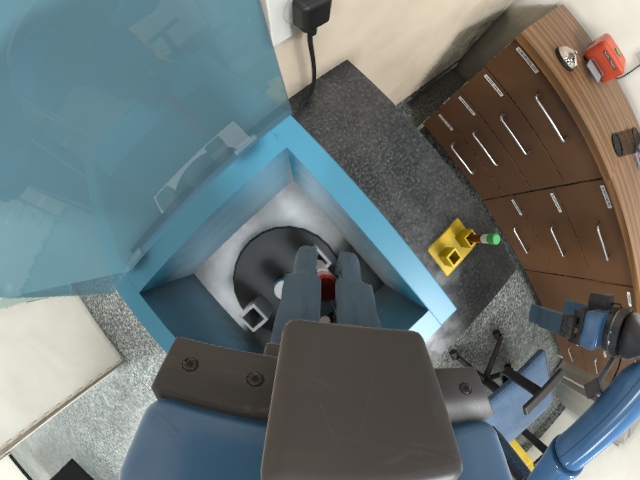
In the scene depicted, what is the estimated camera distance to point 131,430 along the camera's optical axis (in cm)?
121.1

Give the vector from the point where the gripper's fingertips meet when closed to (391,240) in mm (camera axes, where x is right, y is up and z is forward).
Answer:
(51, 17, 41)

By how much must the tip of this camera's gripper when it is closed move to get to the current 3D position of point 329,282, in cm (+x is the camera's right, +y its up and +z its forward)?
(0.2, -0.4, -2.3)

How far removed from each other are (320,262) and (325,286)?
0.07 meters

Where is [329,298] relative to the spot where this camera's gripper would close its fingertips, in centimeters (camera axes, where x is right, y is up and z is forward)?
(0.2, -1.2, -2.3)

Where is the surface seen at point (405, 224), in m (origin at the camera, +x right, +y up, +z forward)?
(0.134, 0.024, 0.408)

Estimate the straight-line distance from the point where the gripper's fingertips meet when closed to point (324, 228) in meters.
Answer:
0.17

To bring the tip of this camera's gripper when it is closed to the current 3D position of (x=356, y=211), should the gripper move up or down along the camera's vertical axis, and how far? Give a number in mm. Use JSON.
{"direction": "up", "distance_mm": 38}

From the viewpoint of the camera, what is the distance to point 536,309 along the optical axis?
314 millimetres

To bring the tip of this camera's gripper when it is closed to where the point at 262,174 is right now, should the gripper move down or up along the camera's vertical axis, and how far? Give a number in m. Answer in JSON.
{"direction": "up", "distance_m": 0.069}

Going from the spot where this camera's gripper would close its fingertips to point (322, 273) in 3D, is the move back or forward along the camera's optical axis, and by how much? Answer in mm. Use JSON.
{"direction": "back", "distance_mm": 19}

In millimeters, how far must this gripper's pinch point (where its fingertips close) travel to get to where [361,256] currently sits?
171

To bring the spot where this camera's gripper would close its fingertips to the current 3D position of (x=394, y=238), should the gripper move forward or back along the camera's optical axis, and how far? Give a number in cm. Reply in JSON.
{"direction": "forward", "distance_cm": 4.2}

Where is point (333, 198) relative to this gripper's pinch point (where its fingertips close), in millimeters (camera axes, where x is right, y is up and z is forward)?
(7, 48, 40)

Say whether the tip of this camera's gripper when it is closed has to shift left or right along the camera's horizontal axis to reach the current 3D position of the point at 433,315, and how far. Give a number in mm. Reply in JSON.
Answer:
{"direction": "right", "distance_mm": 91}

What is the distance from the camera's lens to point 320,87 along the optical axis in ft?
1.30

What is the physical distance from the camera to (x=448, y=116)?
984 mm

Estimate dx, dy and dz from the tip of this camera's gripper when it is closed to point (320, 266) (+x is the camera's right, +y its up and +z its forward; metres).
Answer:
(-0.002, 0.000, 0.020)
